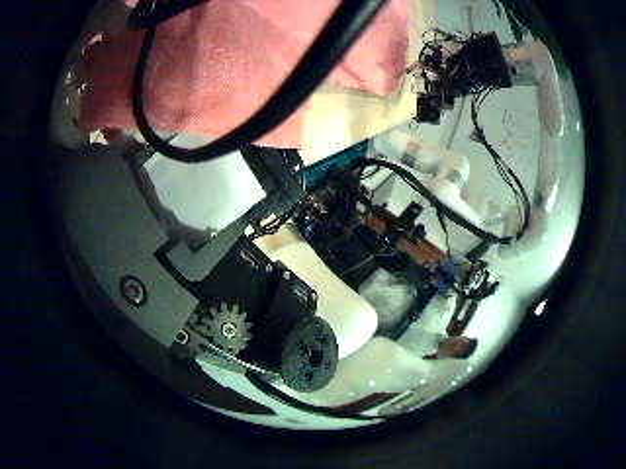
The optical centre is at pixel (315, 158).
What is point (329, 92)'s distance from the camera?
25.2 centimetres

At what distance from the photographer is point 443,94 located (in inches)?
9.06

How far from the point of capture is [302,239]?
20.9 centimetres

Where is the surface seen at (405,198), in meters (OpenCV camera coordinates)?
(0.982, 0.435, 1.421)

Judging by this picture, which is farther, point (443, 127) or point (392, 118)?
point (443, 127)

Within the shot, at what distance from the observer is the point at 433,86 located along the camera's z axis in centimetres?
24.1

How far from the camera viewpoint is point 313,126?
0.267 metres

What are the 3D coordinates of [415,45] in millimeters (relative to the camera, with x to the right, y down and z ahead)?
(327, -368, 342)

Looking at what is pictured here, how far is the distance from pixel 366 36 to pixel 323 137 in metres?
0.231

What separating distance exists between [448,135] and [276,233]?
1296 mm

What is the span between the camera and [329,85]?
24.4cm

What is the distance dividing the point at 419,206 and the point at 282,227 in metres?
0.293

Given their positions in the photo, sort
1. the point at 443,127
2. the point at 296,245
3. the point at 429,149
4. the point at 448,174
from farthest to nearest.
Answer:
the point at 443,127, the point at 429,149, the point at 448,174, the point at 296,245

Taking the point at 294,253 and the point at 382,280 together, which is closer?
the point at 294,253

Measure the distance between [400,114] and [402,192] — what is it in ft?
4.232

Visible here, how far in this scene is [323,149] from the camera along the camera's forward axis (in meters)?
0.311

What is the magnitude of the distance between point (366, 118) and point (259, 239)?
343 mm

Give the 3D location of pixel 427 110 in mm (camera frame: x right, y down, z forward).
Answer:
(257, -110, 278)

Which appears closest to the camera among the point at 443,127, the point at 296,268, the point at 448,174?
the point at 296,268

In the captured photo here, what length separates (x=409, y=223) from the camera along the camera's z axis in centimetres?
25.8

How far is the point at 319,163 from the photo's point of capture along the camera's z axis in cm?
40.0

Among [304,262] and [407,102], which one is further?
[407,102]

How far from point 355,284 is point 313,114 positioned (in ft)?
2.272
